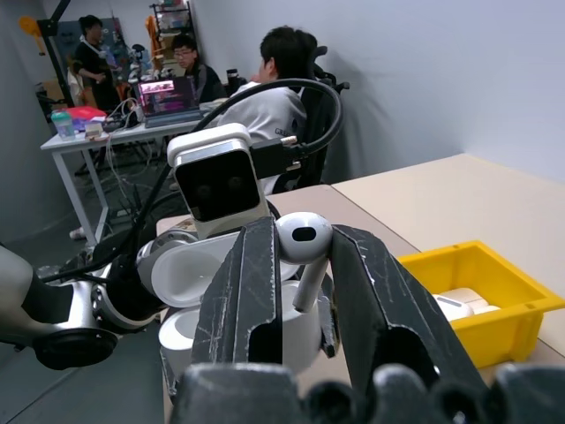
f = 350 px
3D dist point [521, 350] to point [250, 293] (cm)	36
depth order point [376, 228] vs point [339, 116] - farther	point [376, 228]
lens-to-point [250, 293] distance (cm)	6
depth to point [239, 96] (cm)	24
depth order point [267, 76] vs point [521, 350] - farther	point [267, 76]
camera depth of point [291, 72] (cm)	125
